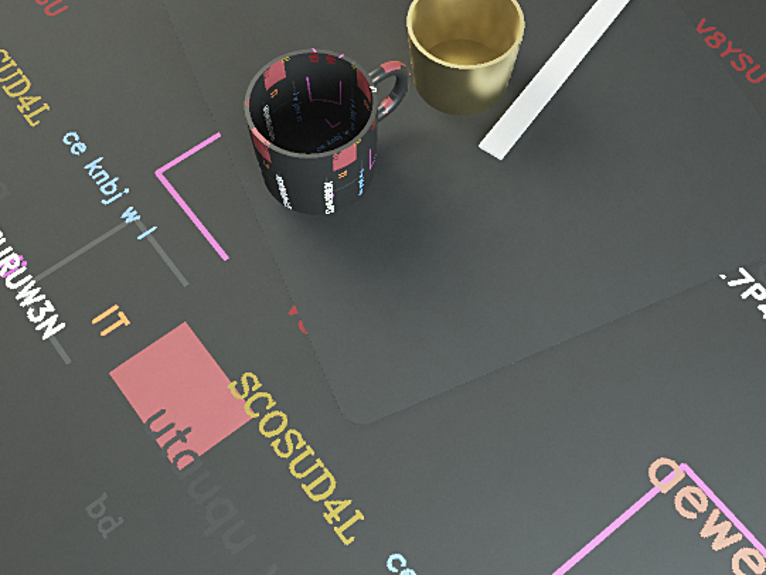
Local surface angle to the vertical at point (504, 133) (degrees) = 90
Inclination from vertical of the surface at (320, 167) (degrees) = 1
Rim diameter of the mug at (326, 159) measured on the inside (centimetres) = 8.0
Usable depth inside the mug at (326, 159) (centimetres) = 7.3
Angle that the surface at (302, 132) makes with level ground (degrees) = 0
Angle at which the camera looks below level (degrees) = 64
